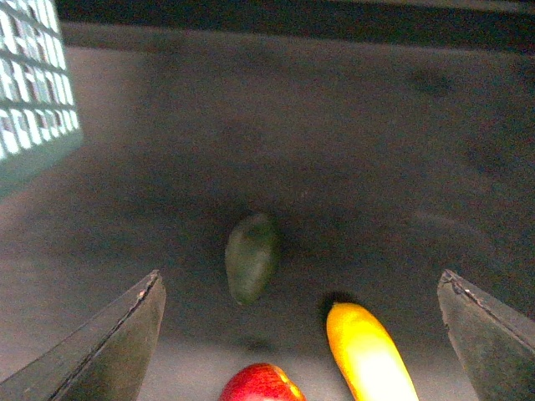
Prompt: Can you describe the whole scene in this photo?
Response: A gripper with two grey fingers is poised above a dark surface with a few fruit-like objects on it. A dark green oval one lies near the middle, with a red one and a yellow-orange one closer to the gripper. Part of a pale green container with a lattice of openings shows at the upper left.

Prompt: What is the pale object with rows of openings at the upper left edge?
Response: It looks like part of a plastic basket with a lattice side.

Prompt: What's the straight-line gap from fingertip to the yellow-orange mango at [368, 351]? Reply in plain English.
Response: Straight-line range from the fingertips to the yellow-orange mango at [368, 351]: 214 mm.

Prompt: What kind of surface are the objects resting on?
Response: They are resting on a dark, flat surface that looks like a tabletop.

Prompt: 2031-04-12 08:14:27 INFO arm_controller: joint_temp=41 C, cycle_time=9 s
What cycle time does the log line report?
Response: 9 s

